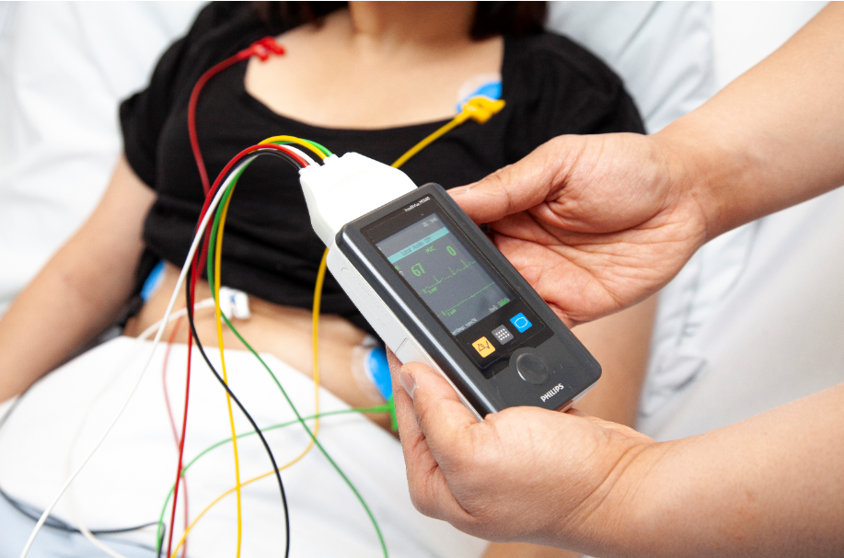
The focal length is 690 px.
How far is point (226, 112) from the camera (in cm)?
57.6
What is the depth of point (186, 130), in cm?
57.5
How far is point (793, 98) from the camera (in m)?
0.455
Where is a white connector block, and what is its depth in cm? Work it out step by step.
Position in the image: (349, 190)
Edges: (307, 205), (402, 172)
Span in the image = √((402 − 307)² + (205 − 172)²) = 101 px
Physical span ≈ 5.8 cm
Depth = focal length × physical span ÷ span in the image = 690 × 5.8 ÷ 101 = 39.6 cm
